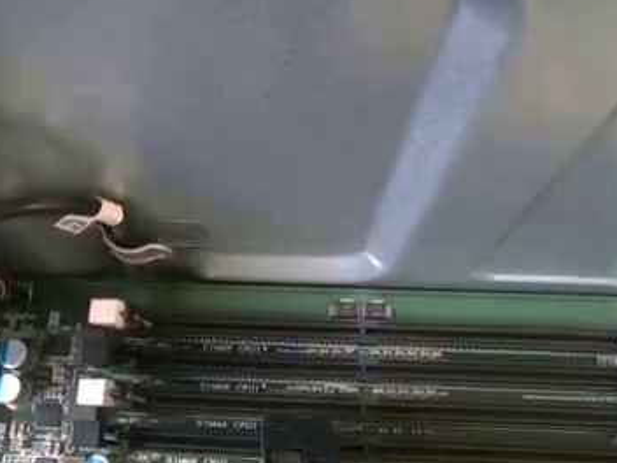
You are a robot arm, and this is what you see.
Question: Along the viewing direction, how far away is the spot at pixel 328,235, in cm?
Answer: 17.3 centimetres.

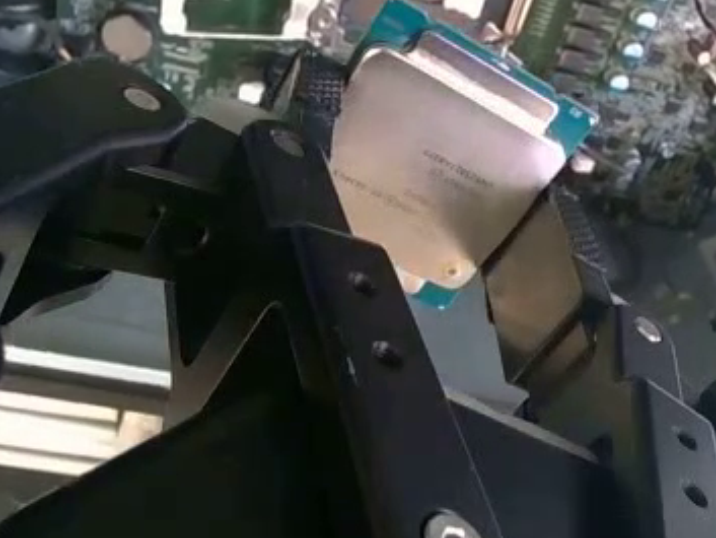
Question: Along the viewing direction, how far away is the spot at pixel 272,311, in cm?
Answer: 9.0 centimetres.

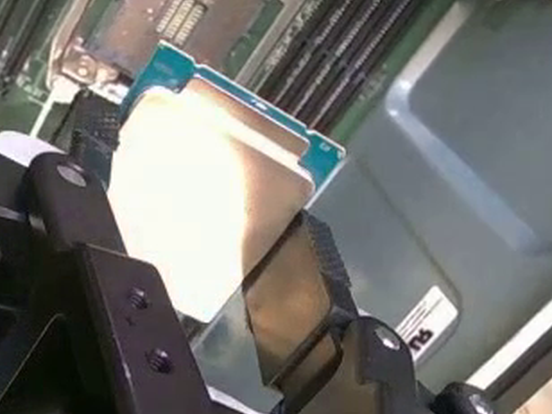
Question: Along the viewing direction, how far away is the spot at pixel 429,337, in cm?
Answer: 22.8 centimetres.

